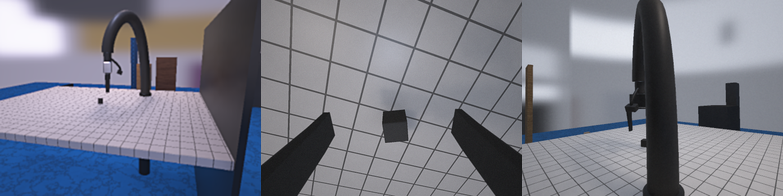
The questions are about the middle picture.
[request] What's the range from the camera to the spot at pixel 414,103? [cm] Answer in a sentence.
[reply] I'd say 19.3 cm.
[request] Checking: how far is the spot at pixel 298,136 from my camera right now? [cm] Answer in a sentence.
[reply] The spot at pixel 298,136 sits about 8.4 cm away.
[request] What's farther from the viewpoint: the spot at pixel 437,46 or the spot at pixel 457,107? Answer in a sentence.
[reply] The spot at pixel 457,107 is more distant.
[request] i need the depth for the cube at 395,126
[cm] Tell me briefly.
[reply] 17.1 cm from the camera.
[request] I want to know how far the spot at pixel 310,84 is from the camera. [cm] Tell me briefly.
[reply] Depth: 18.0 cm.
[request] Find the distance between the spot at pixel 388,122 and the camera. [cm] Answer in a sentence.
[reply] The spot at pixel 388,122 sits about 17.2 cm away.
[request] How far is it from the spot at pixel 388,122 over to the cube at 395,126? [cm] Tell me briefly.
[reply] Estimated: 1.0 cm.
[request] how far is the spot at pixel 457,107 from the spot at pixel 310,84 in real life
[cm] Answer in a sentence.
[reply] I get 19.9 cm.
